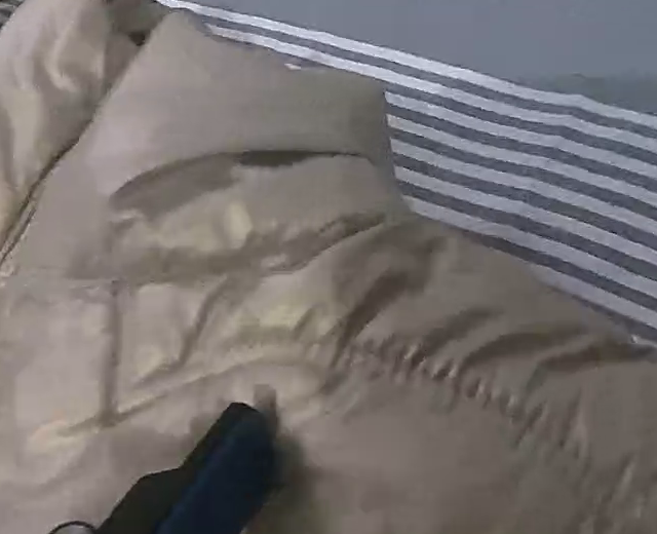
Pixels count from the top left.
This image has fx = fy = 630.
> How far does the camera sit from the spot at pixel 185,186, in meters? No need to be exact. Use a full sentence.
The range from the camera to the spot at pixel 185,186 is 0.16 m.
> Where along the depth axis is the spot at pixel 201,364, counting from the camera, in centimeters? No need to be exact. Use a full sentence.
In this image, the depth of the spot at pixel 201,364 is roughly 14 cm.
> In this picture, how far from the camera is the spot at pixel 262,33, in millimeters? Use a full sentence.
From the viewpoint of this photo, the spot at pixel 262,33 is 285 mm away.
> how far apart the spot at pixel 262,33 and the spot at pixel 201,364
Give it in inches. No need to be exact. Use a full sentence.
As the crow flies, the spot at pixel 262,33 to the spot at pixel 201,364 is 8 in.
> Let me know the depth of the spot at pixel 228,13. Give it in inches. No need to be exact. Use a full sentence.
The distance from the camera to the spot at pixel 228,13 is 12 in.
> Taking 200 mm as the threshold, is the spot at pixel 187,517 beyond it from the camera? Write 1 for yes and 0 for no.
0
